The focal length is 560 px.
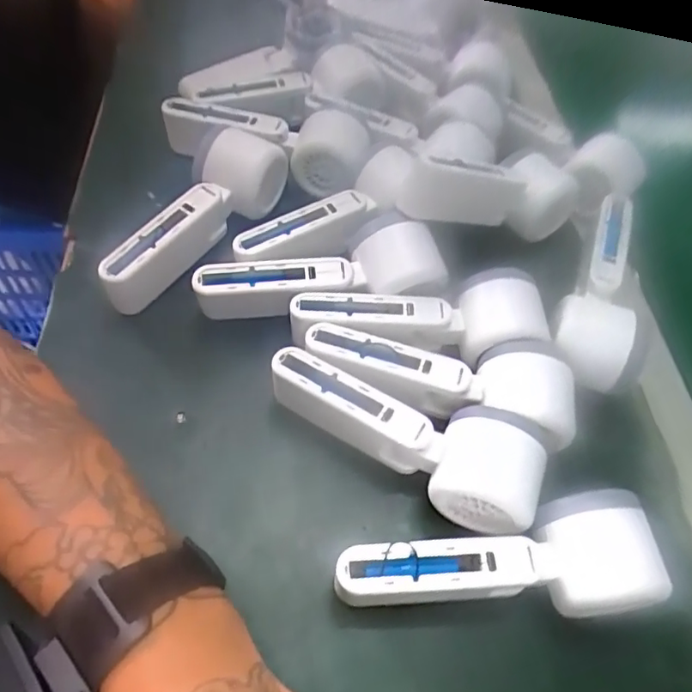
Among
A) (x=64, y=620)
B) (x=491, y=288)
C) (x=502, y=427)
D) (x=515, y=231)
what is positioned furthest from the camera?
(x=515, y=231)

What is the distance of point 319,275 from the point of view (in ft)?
1.19

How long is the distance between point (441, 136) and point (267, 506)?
0.33 m

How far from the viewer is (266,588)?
29.5 centimetres

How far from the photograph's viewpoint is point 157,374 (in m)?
0.35

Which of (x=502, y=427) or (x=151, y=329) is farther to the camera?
(x=151, y=329)

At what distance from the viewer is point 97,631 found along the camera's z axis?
21.1 centimetres

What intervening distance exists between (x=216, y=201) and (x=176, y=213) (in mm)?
30

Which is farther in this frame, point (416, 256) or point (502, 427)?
point (416, 256)

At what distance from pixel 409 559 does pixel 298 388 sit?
11.1cm

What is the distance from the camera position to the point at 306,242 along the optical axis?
0.39 m

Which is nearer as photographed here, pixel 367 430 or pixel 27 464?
pixel 27 464

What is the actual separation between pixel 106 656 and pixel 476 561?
0.558 feet

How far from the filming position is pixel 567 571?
283 millimetres

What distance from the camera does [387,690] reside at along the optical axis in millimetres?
282

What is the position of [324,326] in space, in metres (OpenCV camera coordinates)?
(-0.014, -0.012, 0.348)

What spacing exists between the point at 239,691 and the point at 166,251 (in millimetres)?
259

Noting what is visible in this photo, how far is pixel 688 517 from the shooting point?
33.7 centimetres

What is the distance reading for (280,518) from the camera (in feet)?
1.06

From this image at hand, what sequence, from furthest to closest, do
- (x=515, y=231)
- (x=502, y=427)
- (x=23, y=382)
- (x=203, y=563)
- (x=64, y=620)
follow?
(x=515, y=231)
(x=502, y=427)
(x=23, y=382)
(x=203, y=563)
(x=64, y=620)

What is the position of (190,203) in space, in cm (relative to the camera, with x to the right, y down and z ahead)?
(-10.3, -9.4, 37.1)

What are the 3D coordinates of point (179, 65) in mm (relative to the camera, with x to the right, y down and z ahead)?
(-127, -214, 428)

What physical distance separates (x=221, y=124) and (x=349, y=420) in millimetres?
241
